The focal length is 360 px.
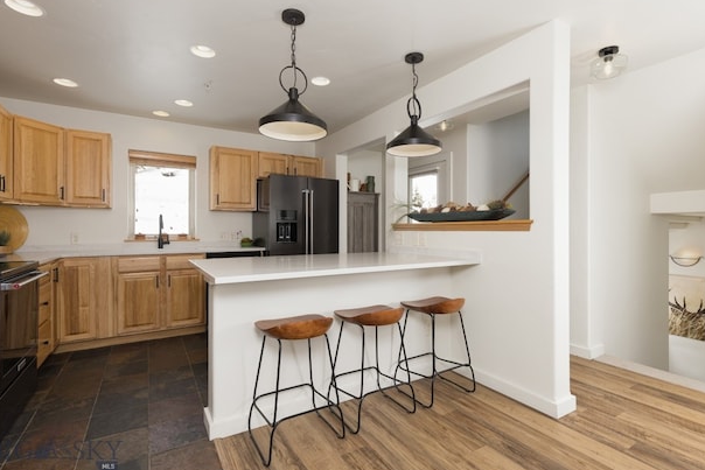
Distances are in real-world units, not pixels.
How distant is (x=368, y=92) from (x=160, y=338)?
3.35 m

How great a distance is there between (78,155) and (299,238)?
2.37m

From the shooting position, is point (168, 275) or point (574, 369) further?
point (168, 275)

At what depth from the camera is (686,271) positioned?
562 centimetres

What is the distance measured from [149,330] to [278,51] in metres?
3.04

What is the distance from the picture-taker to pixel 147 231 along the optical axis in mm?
4262

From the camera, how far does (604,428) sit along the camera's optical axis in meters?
2.07

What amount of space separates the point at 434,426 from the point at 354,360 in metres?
0.66

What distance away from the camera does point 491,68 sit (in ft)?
8.55

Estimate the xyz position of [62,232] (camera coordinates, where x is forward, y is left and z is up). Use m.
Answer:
(3.80, 3.07, 0.03)

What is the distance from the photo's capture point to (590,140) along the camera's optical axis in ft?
10.4

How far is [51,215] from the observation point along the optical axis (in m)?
3.75

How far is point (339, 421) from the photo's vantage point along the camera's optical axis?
219 cm

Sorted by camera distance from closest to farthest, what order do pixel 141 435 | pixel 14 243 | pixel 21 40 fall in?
pixel 141 435, pixel 21 40, pixel 14 243

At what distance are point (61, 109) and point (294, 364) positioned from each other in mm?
3737

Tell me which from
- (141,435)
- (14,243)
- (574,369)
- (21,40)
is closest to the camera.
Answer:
(141,435)

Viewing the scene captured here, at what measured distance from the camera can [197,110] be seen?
3.88 meters

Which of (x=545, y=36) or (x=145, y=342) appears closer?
(x=545, y=36)

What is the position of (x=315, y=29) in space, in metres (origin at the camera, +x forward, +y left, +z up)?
(2.34, 0.24, 1.34)

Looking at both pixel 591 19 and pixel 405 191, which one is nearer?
pixel 591 19

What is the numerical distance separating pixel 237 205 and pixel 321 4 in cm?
286

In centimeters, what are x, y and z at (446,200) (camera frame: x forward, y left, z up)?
(466, -122, 46)

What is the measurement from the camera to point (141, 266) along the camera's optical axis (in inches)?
145
